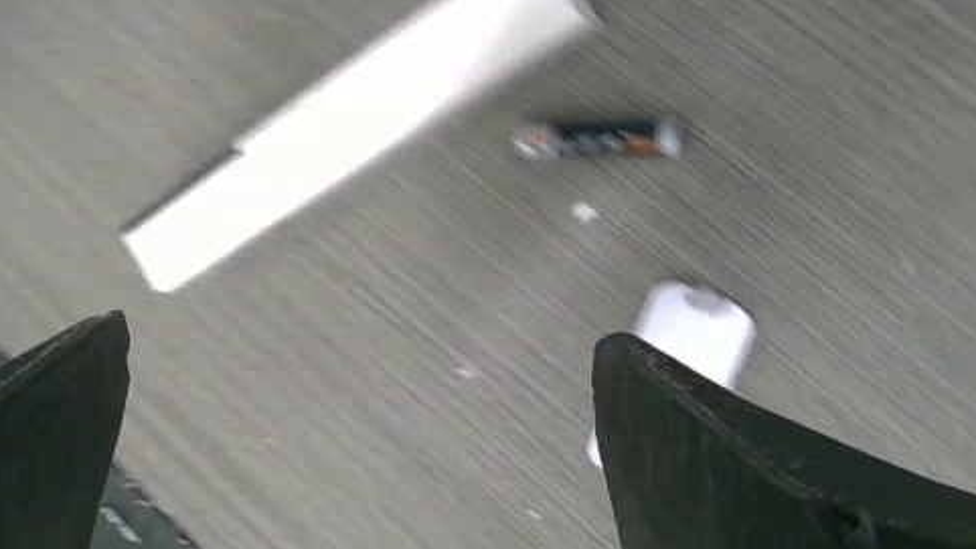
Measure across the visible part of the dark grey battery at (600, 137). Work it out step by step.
Physical span: about 4.6 cm
Opposite edges: (513, 139), (685, 136)
Span in the image = sqrt((685 - 513)^2 + (139 - 136)^2) = 172 px
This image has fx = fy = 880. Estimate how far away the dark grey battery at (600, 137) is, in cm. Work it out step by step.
Depth = focal length * physical span / span in the image = 880 * 4.6 / 172 = 23.5 cm
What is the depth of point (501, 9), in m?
0.22
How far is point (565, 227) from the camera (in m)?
0.25
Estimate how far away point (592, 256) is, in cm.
25.0
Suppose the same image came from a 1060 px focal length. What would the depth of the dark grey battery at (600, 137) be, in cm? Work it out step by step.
Depth = focal length * physical span / span in the image = 1060 * 4.6 / 172 = 28.3 cm
